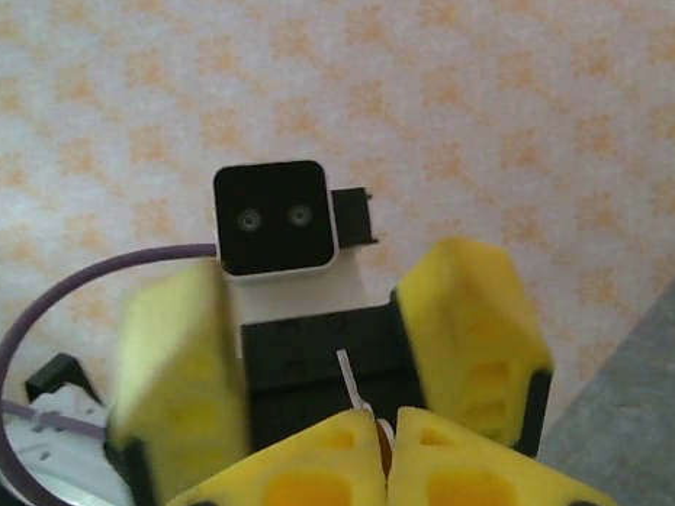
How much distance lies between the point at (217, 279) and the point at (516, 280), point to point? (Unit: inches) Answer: approx. 2.7 in
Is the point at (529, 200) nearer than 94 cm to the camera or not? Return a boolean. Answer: true
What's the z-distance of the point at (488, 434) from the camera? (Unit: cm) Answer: approx. 13.4 cm
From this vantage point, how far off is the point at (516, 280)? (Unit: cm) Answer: approx. 13.0 cm
